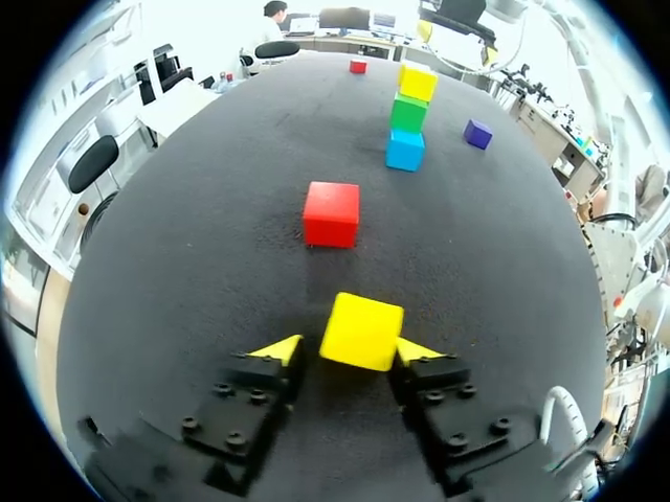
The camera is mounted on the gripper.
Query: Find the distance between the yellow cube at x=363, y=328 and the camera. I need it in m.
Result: Approx. 0.092 m
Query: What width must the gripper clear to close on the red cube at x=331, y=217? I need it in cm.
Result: Approx. 3.1 cm
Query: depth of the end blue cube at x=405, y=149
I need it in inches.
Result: Approx. 6.8 in
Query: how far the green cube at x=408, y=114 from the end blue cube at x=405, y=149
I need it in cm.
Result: Approx. 3.4 cm
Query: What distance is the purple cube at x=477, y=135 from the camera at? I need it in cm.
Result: Approx. 23.0 cm
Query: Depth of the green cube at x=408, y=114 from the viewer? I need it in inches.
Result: Approx. 6.4 in
